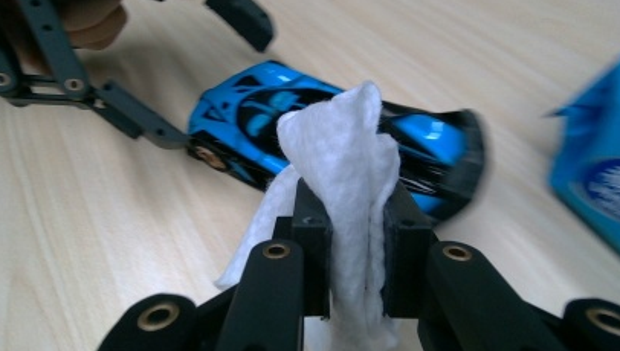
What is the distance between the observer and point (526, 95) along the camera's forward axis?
0.194 meters

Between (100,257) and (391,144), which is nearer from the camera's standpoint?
(391,144)

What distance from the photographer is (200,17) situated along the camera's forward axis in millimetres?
266

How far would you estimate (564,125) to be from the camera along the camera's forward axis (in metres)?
0.143

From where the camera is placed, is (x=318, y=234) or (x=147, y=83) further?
(x=147, y=83)

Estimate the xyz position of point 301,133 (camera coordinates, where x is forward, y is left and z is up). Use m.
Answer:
(0.091, 0.002, 0.012)

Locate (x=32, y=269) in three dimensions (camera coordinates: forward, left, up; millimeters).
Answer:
(155, 129, -44)

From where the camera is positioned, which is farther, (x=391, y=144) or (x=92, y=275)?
(x=92, y=275)

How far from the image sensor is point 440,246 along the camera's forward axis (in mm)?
71

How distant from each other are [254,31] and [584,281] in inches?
7.56

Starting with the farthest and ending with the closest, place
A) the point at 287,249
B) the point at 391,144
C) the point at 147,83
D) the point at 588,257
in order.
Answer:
the point at 147,83 > the point at 588,257 > the point at 391,144 > the point at 287,249

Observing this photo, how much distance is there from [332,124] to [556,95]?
0.587 feet

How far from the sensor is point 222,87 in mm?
188

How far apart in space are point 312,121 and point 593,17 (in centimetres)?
26.4

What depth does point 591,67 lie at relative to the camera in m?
0.203

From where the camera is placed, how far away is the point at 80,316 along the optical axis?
14.2 cm

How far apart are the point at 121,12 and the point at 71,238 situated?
0.427ft

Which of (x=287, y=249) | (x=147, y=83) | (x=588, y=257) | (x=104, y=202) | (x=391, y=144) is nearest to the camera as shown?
(x=287, y=249)

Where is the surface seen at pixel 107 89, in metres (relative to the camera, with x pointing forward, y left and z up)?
(0.143, 0.087, 0.037)

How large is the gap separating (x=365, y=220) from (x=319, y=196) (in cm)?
1.3

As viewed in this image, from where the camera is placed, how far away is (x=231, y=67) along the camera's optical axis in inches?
8.97

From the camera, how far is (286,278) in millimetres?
61

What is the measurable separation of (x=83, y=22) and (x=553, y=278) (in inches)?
10.02
